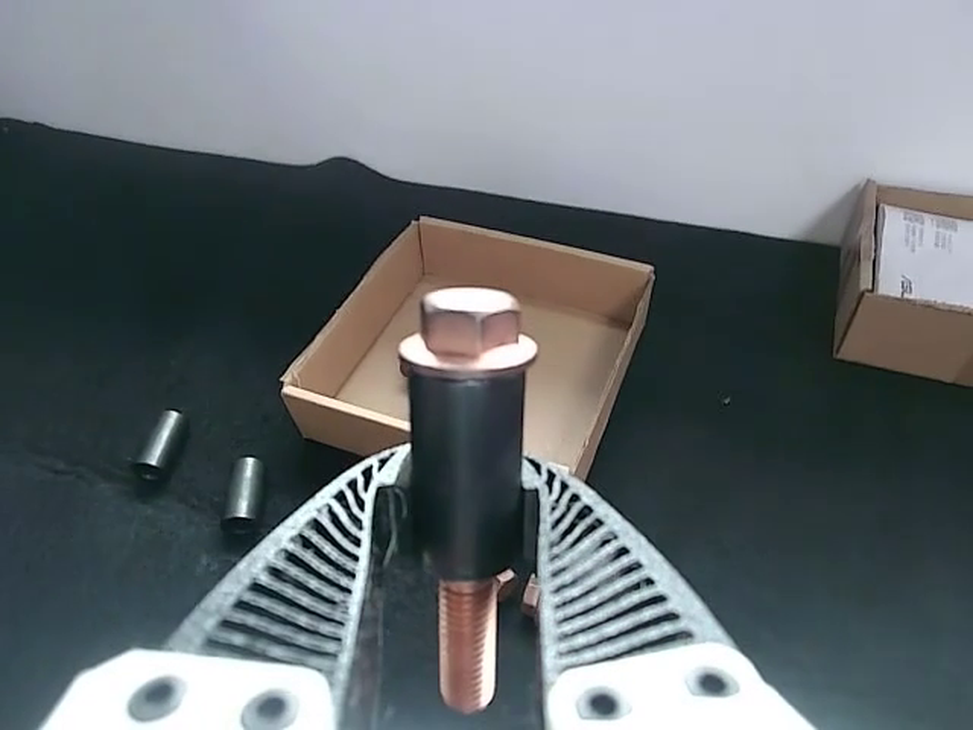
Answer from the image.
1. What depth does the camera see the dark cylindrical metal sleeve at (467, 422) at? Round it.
11 cm
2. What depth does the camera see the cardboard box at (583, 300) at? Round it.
43 cm
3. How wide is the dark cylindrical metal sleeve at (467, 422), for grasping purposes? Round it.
2 cm
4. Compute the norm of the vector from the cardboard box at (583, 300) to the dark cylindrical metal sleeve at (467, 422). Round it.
32 cm
